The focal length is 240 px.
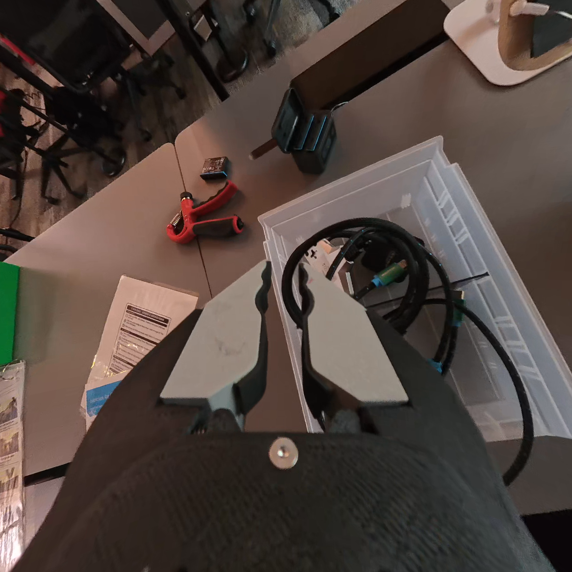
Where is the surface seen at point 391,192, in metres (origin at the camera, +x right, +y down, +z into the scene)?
(0.134, -0.119, 0.305)

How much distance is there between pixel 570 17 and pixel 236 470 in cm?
41.2

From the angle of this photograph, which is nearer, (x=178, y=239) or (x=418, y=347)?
(x=418, y=347)

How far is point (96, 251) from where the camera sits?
1.852 ft

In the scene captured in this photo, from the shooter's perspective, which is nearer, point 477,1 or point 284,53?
point 477,1

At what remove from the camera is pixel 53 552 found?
40mm

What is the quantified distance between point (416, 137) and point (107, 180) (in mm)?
2253

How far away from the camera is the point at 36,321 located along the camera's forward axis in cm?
60.2

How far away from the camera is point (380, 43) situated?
0.398 metres

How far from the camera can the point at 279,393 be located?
35.8 centimetres

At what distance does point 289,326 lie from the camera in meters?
0.269

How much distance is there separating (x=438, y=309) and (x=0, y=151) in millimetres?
2547

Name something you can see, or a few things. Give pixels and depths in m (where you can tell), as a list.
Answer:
- small pale box (323, 258): 0.314 m
- small black battery (215, 168): 0.461 m
- dark charging case (304, 136): 0.355 m
- clear plastic bin (433, 155)
- leaflet (139, 328): 0.475 m

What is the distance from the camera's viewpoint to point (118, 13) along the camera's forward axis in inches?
17.78

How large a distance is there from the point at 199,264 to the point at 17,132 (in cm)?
223.8

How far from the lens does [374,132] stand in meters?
0.375

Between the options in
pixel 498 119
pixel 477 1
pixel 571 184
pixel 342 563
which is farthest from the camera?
pixel 477 1

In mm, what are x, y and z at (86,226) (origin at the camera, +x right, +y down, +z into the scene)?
(-494, -147, 595)
